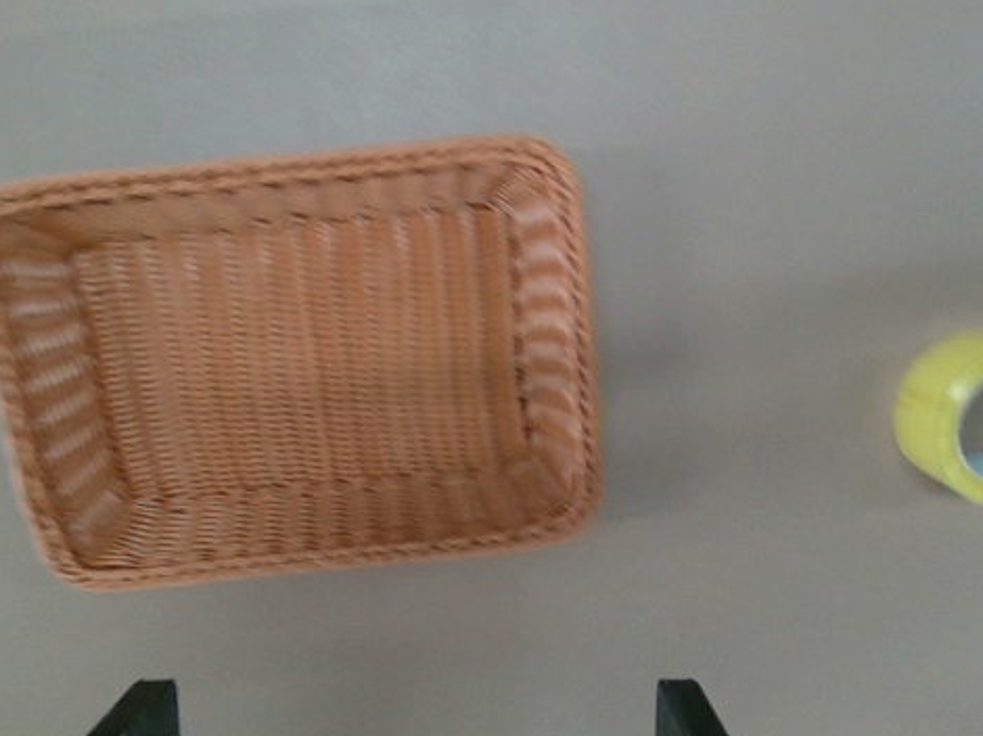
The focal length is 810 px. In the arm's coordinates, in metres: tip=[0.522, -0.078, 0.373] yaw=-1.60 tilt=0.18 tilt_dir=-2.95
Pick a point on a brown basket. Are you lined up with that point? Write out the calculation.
Brown basket: at (277, 174)
Going straight down, the gripper lands at: (430, 337)
Offset right in the picture ≈ -0.080 m
Offset up in the picture ≈ 0.104 m
Picture right, in the arm's axes = (cos(yaw), sin(yaw)) = (cos(-1.60), sin(-1.60)) = (-0.029, -1.000)
Picture up, in the arm's axes = (-sin(yaw), cos(yaw)) = (1.000, -0.029)
Move = offset right * picture right + offset up * picture up = -0.080 * (-0.029, -1.000) + 0.104 * (1.000, -0.029) = (0.106, 0.077) m
New position = tip + move = (0.522, -0.078) + (0.106, 0.077) = (0.628, -0.001) m
Distance to move = sqrt(0.106^2 + 0.077^2) = 0.131 m
Lined up (within 0.02 m)? 0.131 >= 0.02, so no
